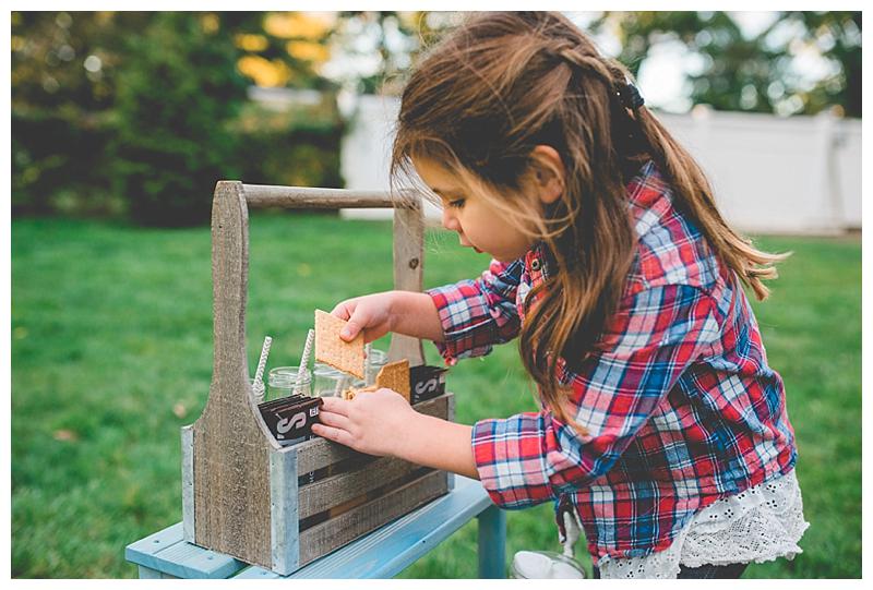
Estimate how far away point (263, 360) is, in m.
1.30
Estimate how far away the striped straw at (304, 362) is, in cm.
133.2
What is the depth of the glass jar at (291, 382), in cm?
136.5
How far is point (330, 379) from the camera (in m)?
1.45
